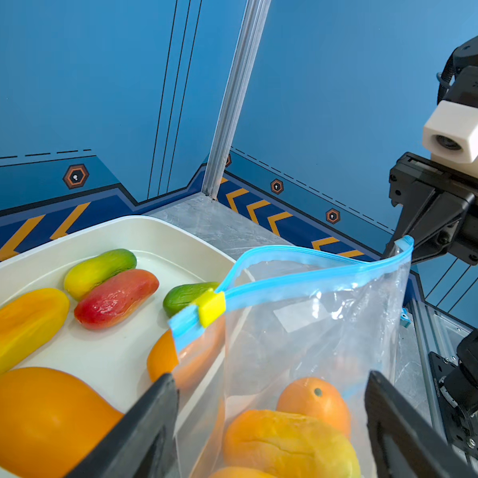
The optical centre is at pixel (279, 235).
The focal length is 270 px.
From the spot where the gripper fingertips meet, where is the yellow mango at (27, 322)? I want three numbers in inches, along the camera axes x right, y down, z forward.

-11.1, 1.8, 8.3

